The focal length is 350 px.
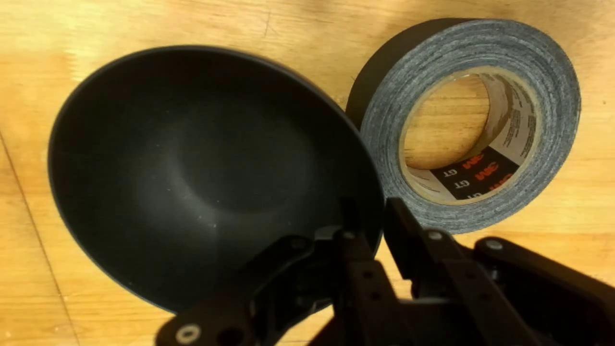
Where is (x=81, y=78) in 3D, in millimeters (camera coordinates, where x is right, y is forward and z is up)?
(-140, 218, 60)

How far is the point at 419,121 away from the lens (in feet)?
0.809

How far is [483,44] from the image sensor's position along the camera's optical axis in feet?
0.593

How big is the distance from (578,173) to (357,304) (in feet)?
0.899

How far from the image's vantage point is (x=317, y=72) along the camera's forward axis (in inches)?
8.93

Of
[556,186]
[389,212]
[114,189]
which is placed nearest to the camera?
[389,212]

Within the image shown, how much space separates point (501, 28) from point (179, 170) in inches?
7.38

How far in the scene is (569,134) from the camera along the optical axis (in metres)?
0.207

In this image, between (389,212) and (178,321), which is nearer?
(178,321)

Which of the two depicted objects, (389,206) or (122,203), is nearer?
(389,206)

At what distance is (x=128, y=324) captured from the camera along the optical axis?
302 mm

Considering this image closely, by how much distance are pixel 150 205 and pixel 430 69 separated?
0.557ft

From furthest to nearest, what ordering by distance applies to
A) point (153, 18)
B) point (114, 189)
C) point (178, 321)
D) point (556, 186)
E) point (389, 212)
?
point (556, 186) > point (153, 18) > point (114, 189) > point (389, 212) > point (178, 321)

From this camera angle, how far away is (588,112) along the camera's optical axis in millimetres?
253

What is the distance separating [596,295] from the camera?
0.096m

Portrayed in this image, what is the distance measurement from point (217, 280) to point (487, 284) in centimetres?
15.4

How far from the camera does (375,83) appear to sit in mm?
192

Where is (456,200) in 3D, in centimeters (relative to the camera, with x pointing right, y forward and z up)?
(9.3, 22.2, -1.6)

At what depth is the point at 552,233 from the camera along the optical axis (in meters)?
0.296

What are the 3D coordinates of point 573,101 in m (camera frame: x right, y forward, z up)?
(0.148, 0.198, 0.041)

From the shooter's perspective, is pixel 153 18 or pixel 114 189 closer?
pixel 114 189

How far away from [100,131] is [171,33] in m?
0.080
